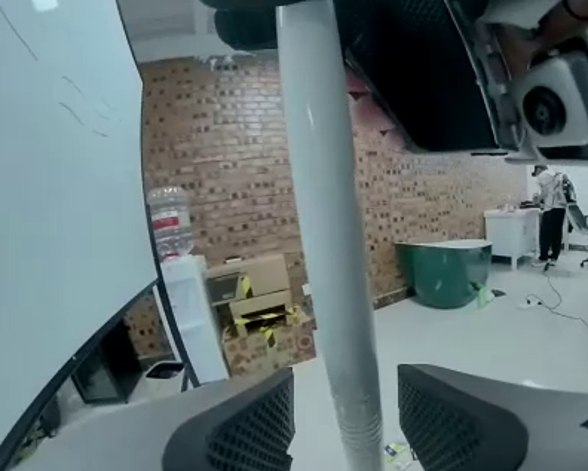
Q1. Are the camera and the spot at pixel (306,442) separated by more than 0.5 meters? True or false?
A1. true

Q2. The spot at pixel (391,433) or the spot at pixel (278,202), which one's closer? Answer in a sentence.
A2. Pretty sure it's the spot at pixel (391,433).

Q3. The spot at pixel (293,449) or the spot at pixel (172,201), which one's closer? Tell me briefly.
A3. the spot at pixel (293,449)

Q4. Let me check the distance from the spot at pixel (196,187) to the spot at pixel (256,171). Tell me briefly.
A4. Close to 0.46 meters.

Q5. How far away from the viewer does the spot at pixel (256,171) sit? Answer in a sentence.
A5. I'd estimate 1.77 meters.

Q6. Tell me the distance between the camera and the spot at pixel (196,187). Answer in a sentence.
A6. The camera is 1.68 meters from the spot at pixel (196,187).

